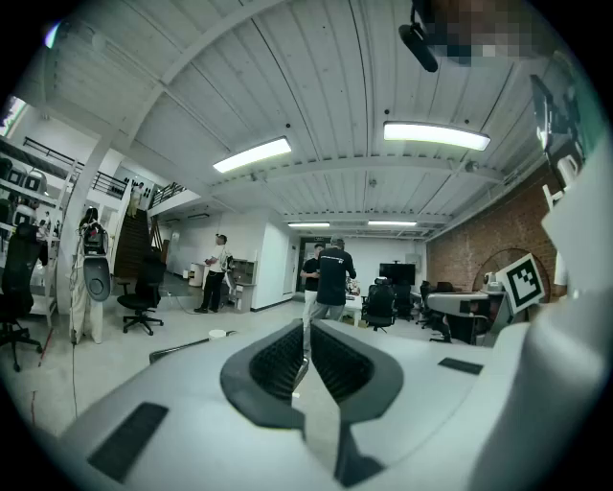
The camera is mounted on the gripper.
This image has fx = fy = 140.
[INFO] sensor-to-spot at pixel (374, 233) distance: 15.8 ft
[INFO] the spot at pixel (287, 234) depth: 16.4 ft
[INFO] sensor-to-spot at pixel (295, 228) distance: 17.7 ft
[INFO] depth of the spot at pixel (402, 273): 13.6 ft
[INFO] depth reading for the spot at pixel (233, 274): 12.4 ft
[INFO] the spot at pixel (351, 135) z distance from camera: 5.0 ft
